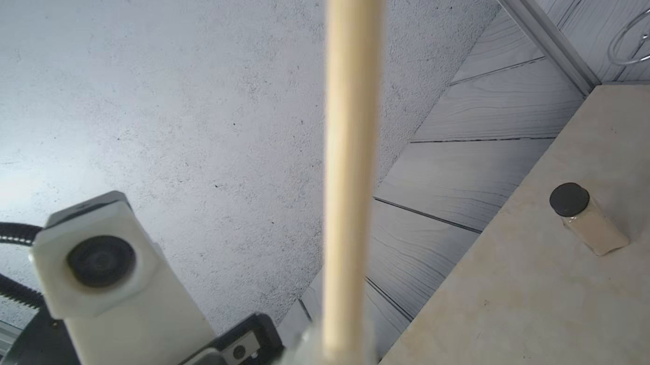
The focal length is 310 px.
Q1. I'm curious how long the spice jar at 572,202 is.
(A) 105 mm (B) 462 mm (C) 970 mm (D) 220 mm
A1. A

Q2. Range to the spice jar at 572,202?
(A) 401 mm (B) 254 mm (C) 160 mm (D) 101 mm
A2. A

